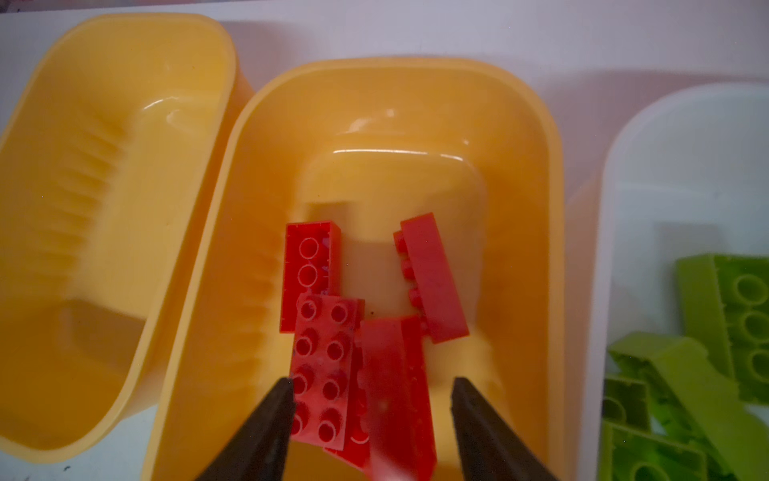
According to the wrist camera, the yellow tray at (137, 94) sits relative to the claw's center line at 8.7 cm up.
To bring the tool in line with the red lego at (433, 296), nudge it right.
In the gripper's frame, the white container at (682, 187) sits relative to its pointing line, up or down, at 4.2 cm up.
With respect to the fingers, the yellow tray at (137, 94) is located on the left.
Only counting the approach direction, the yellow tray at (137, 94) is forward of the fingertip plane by 20.4 cm.
